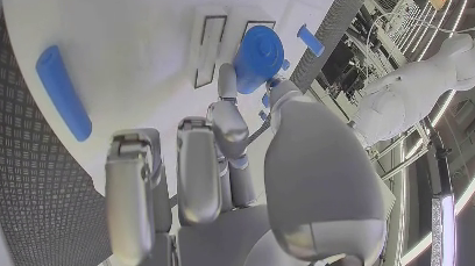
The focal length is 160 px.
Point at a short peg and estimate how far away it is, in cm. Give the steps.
Location: (310, 42)
Endpoints: (299, 28), (321, 53)
Apparent size = √((321 − 299)² + (53 − 28)²) = 33 px
True size ≈ 4.6 cm
Depth = focal length × true size ÷ apparent size = 160 × 4.6 ÷ 33 = 22.3 cm
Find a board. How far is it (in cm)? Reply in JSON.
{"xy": [212, 50], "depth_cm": 11.6}
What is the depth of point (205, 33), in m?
0.100
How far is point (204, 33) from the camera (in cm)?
9.9
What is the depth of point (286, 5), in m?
0.165
